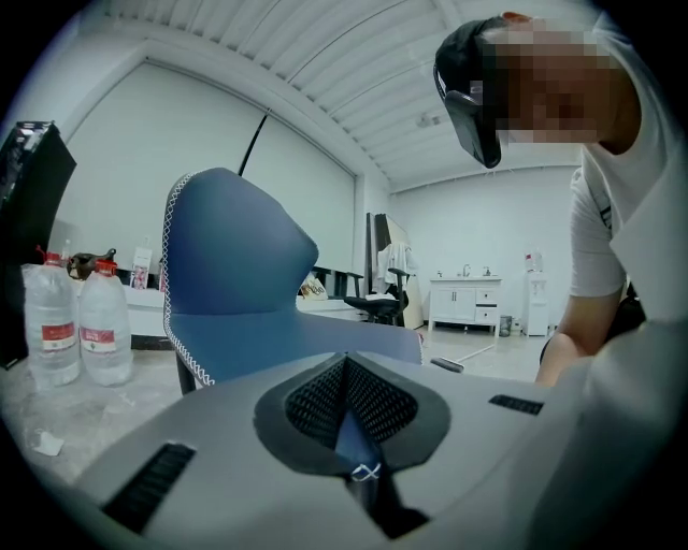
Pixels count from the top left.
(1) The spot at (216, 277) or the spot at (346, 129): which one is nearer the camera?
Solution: spot at (216, 277)
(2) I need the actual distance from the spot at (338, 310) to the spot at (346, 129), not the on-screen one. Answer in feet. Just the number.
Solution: 9.1
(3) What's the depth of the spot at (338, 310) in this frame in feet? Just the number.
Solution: 6.6
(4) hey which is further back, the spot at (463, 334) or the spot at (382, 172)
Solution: spot at (382, 172)
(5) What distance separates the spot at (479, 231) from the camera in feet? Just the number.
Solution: 7.6
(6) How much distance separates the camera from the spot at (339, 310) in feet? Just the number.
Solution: 6.6
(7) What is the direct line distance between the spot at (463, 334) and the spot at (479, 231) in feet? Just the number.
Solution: 5.9
